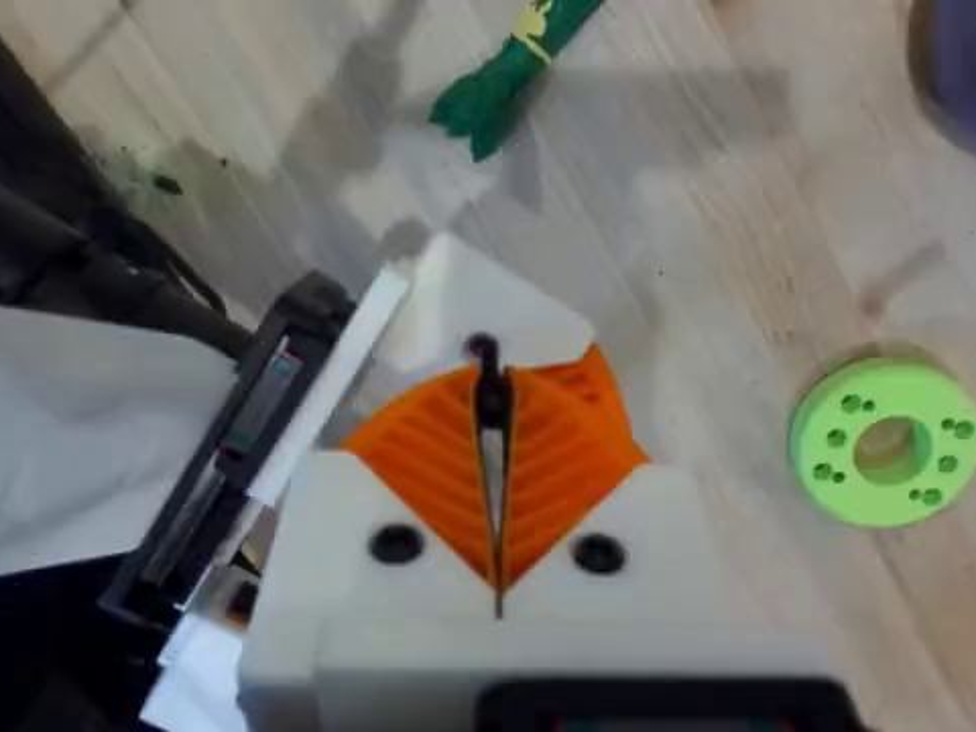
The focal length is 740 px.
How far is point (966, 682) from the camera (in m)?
0.43
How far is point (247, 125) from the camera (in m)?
0.36
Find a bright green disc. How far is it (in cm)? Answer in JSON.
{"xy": [879, 486], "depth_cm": 37.7}
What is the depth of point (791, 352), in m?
0.38
